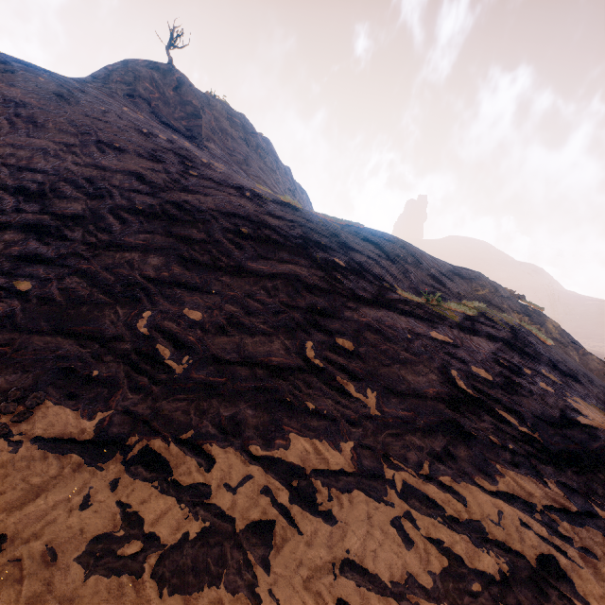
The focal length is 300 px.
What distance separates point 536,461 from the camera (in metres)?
4.60

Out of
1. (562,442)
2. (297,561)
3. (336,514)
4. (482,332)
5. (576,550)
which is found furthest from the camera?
(482,332)

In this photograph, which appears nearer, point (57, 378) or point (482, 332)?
point (57, 378)

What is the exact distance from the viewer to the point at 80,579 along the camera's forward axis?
218cm

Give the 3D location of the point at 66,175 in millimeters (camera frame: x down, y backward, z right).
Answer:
(-3862, -9188, -7163)

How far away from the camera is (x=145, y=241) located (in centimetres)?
745

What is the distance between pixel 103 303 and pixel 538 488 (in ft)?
24.2

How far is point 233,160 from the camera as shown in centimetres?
2514

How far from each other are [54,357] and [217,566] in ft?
11.8

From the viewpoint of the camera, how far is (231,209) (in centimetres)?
996

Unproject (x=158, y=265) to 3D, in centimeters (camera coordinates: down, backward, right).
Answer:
(-84, -684, -326)

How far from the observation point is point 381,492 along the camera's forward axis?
343 centimetres

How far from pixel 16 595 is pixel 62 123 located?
49.2 feet

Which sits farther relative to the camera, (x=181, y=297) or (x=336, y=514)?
(x=181, y=297)

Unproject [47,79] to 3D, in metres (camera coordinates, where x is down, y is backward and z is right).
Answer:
(-10.75, -14.61, -12.30)

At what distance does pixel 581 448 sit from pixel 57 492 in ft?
24.2

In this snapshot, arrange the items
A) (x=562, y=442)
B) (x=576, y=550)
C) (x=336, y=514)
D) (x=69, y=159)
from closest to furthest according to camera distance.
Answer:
(x=336, y=514)
(x=576, y=550)
(x=562, y=442)
(x=69, y=159)

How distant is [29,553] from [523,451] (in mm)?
6029

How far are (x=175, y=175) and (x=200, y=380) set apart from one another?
9.42m

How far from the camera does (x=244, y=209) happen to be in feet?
33.7

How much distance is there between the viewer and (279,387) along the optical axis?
4.67m

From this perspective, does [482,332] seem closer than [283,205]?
Yes

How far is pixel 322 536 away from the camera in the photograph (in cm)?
286
